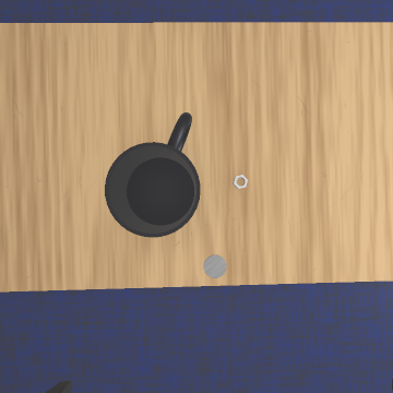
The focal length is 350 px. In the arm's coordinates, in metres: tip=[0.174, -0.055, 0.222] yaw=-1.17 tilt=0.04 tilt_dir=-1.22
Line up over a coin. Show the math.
Coin: at (215, 266)
Spot straight below the gripper: (201, 257)
Gap right in the image: about 0.014 m
Gap up in the image: about -0.009 m
Image right, in the arm's axes = (cos(yaw), sin(yaw)) = (cos(-1.17), sin(-1.17)) = (0.390, -0.921)
Image up, in the arm's axes = (-sin(yaw), cos(yaw)) = (0.921, 0.390)
Move = gap right * image right + gap up * image up = 0.014 * (0.390, -0.921) + (-0.009) * (0.921, 0.390) = (-0.003, -0.016) m
Goal = tip + move = (0.174, -0.055) + (-0.003, -0.016) = (0.171, -0.071) m
Distance to move = sqrt((-0.003)^2 + (-0.016)^2) = 0.016 m
Lined up before the move (within 0.02 m)? 0.016 < 0.02, so yes
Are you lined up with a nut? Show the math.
Nut: at (243, 184)
Spot straight below the gripper: (201, 257)
Gap right in the image: about 0.042 m
Gap up in the image: about 0.073 m
Image right, in the arm's axes = (cos(yaw), sin(yaw)) = (cos(-1.17), sin(-1.17)) = (0.390, -0.921)
Image up, in the arm's axes = (-sin(yaw), cos(yaw)) = (0.921, 0.390)
Move = gap right * image right + gap up * image up = 0.042 * (0.390, -0.921) + 0.073 * (0.921, 0.390) = (0.084, -0.010) m
Goal = tip + move = (0.174, -0.055) + (0.084, -0.010) = (0.258, -0.065) m
Distance to move = sqrt(0.084^2 + (-0.010)^2) = 0.085 m
Lined up (within 0.02 m)? 0.085 >= 0.02, so no
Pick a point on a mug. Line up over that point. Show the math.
Mug: at (154, 185)
Spot straight below the gripper: (201, 257)
Gap right in the image: about -0.048 m
Gap up in the image: about 0.072 m
Image right, in the arm's axes = (cos(yaw), sin(yaw)) = (cos(-1.17), sin(-1.17)) = (0.390, -0.921)
Image up, in the arm's axes = (-sin(yaw), cos(yaw)) = (0.921, 0.390)
Move = gap right * image right + gap up * image up = -0.048 * (0.390, -0.921) + 0.072 * (0.921, 0.390) = (0.048, 0.072) m
Goal = tip + move = (0.174, -0.055) + (0.048, 0.072) = (0.222, 0.017) m
Distance to move = sqrt(0.048^2 + 0.072^2) = 0.087 m
Lined up before the move (within 0.02 m)? 0.087 >= 0.02, so no
